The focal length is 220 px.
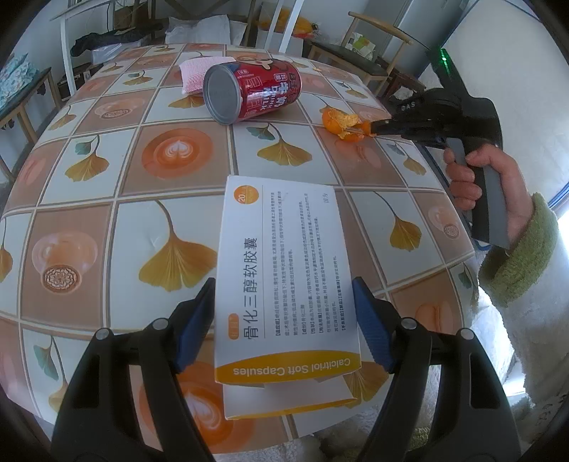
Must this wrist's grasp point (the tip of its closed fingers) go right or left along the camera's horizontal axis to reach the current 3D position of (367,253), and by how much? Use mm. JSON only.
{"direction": "right", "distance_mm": 67}

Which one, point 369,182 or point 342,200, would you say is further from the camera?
point 369,182

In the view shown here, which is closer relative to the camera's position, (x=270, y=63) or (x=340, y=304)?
(x=340, y=304)

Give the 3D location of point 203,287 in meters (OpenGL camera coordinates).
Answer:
(-0.041, -0.031, -0.101)

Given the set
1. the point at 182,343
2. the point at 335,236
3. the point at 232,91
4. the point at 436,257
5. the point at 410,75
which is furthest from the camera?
the point at 410,75

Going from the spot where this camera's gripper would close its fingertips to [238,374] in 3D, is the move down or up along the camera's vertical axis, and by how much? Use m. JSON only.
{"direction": "down", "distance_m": 0.030}

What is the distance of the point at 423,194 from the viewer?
234 millimetres

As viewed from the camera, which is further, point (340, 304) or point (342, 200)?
point (342, 200)

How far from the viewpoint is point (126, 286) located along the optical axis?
10.5 centimetres

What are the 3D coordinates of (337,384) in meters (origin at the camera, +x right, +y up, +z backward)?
(0.032, -0.098, -0.105)

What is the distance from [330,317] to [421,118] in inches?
8.09

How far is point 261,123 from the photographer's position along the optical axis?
0.22 m

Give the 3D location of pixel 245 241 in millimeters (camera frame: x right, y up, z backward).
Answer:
(-20, -8, -112)

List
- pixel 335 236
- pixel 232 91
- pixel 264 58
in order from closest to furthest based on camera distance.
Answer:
pixel 335 236
pixel 232 91
pixel 264 58

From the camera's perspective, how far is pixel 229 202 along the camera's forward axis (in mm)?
125

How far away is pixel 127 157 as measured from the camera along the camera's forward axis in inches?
6.00

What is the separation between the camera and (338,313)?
10.2cm

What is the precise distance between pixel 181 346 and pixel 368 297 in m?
0.08

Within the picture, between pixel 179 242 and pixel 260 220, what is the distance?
0.06m

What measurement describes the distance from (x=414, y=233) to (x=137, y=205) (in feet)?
0.81

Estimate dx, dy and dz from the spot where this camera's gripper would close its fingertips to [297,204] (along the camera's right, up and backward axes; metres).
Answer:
(0.008, 0.048, -0.001)

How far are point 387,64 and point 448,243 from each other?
1508 mm

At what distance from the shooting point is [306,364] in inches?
3.30

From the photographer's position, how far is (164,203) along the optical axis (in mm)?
142

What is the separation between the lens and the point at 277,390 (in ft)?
0.31

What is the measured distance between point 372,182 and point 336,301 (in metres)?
0.15

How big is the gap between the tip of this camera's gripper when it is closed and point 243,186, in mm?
64
